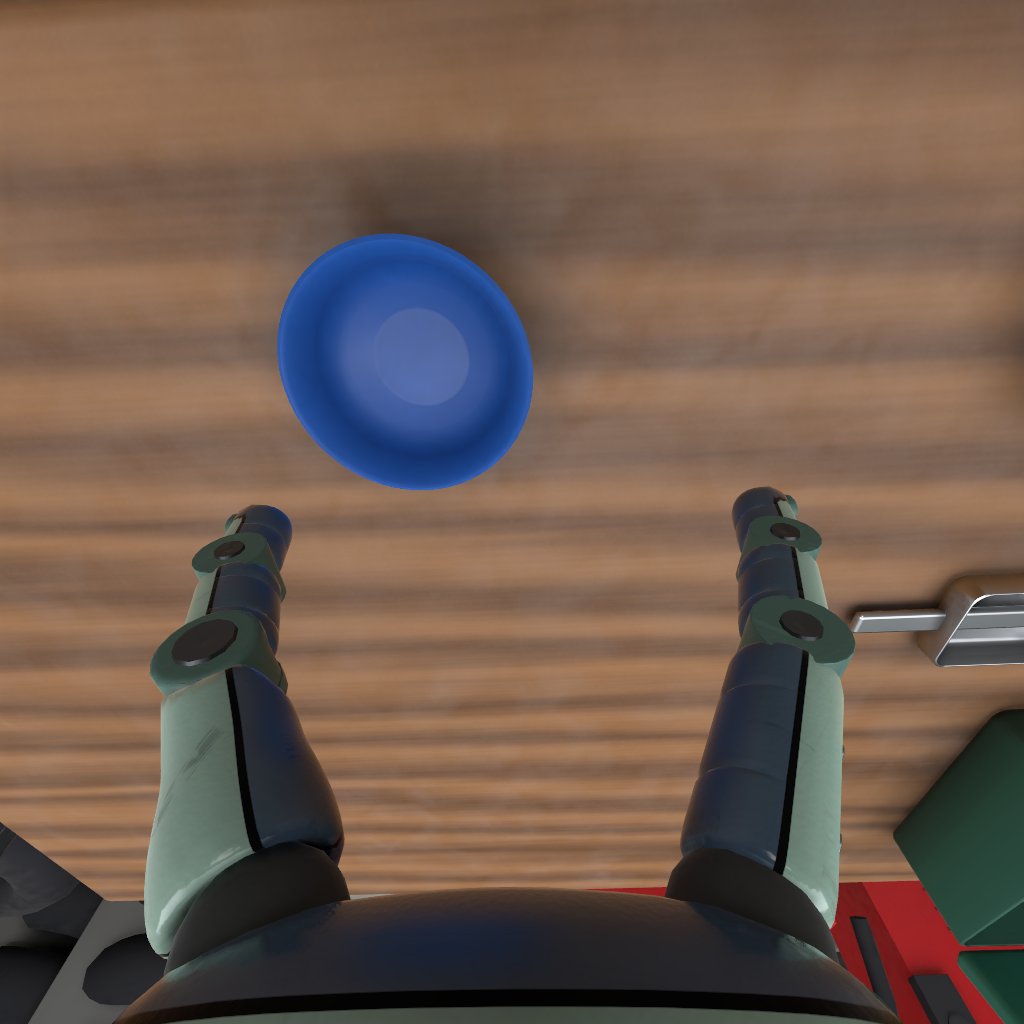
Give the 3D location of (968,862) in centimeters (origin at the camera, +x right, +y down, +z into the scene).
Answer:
(35.5, 27.3, 35.3)

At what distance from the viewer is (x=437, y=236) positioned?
0.172m

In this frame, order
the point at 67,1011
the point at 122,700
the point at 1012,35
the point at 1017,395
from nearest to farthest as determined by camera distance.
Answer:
1. the point at 1012,35
2. the point at 1017,395
3. the point at 122,700
4. the point at 67,1011

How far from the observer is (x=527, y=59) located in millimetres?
146

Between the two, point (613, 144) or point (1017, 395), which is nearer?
point (613, 144)

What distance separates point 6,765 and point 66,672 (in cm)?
15.5

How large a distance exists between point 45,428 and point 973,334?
1.359ft

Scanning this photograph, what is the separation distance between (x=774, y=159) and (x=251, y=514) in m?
0.203

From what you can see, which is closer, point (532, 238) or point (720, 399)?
point (532, 238)

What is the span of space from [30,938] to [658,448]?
134.21 inches

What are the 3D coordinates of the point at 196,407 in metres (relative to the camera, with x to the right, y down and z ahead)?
(-0.144, -0.048, 0.207)

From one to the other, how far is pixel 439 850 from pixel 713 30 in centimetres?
58.9

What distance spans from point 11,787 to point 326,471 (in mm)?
442

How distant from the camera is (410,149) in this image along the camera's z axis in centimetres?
15.8

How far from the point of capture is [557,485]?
22.9 centimetres

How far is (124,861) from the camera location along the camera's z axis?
1.502 feet

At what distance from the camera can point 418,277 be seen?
168 mm

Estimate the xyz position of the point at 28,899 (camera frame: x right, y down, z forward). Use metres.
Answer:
(-1.569, 1.257, 1.472)

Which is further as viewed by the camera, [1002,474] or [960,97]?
[1002,474]

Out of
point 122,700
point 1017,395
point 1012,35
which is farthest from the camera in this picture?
point 122,700

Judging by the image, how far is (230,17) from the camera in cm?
14.0

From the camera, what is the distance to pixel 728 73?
148 mm

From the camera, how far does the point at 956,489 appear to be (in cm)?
23.1
